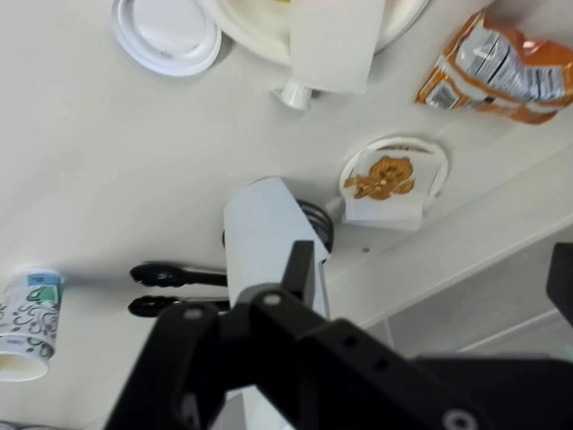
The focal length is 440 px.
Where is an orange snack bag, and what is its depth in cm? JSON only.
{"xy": [504, 75], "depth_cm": 43.5}
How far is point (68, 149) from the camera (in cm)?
49.3
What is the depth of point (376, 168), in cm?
57.4
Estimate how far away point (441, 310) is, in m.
0.641
